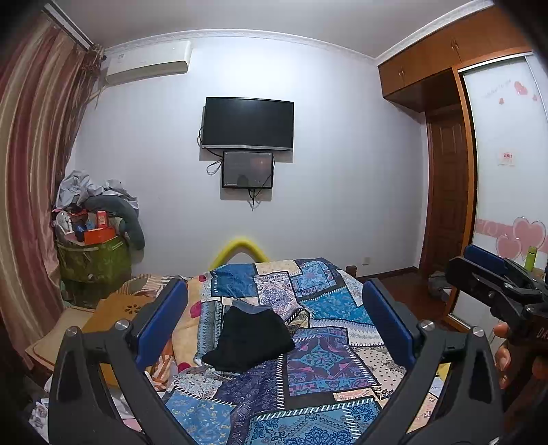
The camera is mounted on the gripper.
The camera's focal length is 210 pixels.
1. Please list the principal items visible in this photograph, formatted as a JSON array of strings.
["bed", "patchwork bedding", "folded black cloth", "wall-mounted screen", "air conditioner", "striped curtain", "wooden cabinets", "wooden door", "gripper"]
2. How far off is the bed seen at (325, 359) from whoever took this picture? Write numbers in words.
Forty-four centimetres
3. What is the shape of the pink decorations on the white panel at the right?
Heart-shaped
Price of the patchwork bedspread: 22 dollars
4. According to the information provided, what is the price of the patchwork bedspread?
22 dollars
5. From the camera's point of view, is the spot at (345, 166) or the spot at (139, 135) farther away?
The spot at (345, 166)
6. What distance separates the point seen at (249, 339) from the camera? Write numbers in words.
Fifty-four centimetres
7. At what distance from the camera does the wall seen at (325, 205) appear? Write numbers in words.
One hundred eighty-two centimetres
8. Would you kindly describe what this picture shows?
The picture shows a bedroom in which a gripper is positioned before a bed with patchwork bedding and a black cloth lying on it, with a screen and an air conditioner mounted on the wall beyond.
